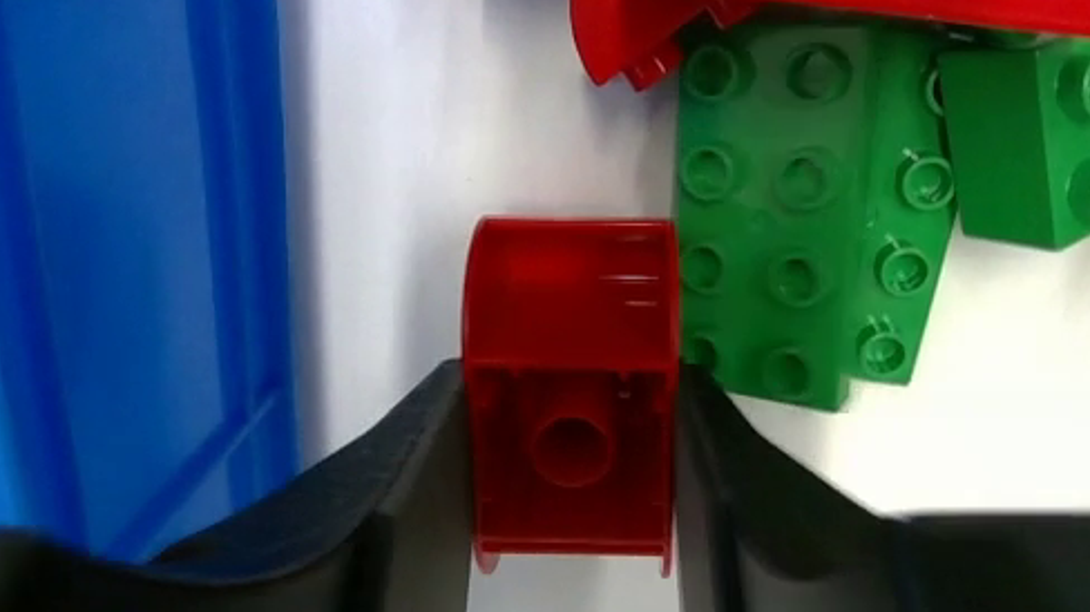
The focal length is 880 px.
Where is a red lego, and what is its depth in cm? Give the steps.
Location: (570, 298)
Opposite edges: (567, 553), (572, 223)
Size in pixels = √((572 − 567)² + (553 − 223)²) = 330 px
Real size ≈ 5.3 cm
Depth = focal length × real size / size in pixels = 880 × 5.3 / 330 = 14.1 cm
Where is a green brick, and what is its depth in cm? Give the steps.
Location: (814, 173)
Opposite edges: (815, 25), (815, 405)
Size in pixels = 405 − 25 = 380 px
Real size ≈ 6.4 cm
Depth = focal length × real size / size in pixels = 880 × 6.4 / 380 = 14.8 cm
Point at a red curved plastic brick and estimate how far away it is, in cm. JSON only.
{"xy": [624, 27], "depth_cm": 12.4}
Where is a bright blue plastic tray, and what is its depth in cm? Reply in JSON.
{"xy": [94, 396], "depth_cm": 10.4}
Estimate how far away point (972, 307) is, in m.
0.17
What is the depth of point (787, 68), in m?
0.14
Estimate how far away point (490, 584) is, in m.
0.19
